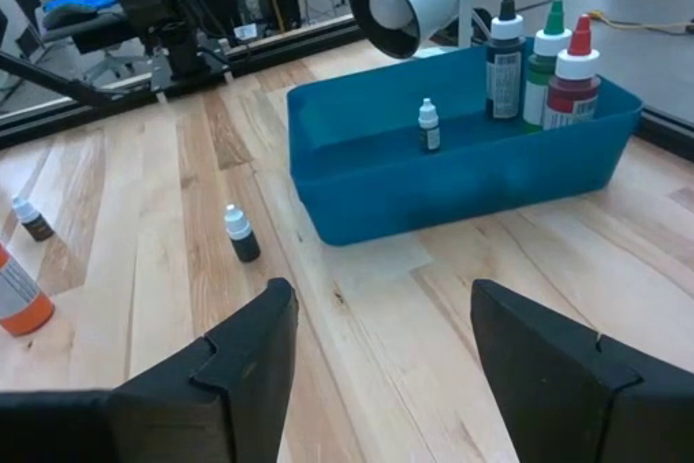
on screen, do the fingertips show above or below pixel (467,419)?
Above.
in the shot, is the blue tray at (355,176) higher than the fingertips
Yes.
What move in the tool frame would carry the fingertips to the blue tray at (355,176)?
Left: 0.1in, down: 0.9in, forward: 7.7in.
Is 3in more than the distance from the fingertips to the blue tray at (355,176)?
No.
